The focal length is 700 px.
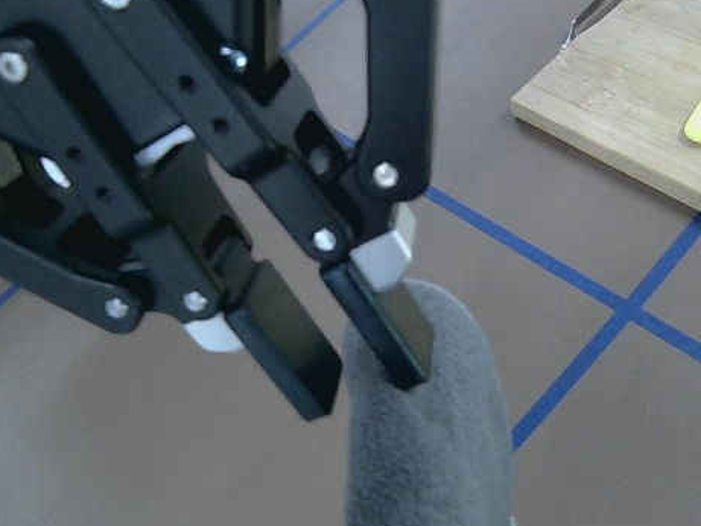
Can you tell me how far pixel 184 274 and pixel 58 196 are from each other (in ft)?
0.118

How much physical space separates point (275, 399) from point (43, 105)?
35.3cm

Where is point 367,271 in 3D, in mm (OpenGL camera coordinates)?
(4, -2, -147)

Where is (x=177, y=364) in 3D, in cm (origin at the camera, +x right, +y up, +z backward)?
(-12.4, -7.2, -50.2)

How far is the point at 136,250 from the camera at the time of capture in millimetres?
147

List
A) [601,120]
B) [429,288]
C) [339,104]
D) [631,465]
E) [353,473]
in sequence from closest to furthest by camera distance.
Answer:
1. [353,473]
2. [429,288]
3. [631,465]
4. [601,120]
5. [339,104]

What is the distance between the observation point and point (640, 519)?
14.02 inches

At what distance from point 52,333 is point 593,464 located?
0.411 metres

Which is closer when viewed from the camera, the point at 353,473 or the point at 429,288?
the point at 353,473

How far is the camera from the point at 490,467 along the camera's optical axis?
0.180 metres

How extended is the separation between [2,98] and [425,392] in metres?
0.114

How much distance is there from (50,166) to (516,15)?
20.46 inches

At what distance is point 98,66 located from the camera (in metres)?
0.130

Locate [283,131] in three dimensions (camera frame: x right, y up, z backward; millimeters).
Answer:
(-13, 25, -133)

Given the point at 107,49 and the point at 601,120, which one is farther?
the point at 601,120

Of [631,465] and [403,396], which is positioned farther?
[631,465]

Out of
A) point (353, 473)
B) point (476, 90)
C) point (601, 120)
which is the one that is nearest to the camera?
point (353, 473)

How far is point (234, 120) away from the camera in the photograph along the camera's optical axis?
127mm

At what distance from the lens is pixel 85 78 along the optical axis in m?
0.131

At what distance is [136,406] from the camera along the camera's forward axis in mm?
492

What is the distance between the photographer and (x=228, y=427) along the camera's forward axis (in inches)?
18.11

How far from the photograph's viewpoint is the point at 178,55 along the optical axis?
12.2 cm

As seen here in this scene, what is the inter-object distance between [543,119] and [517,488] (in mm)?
262
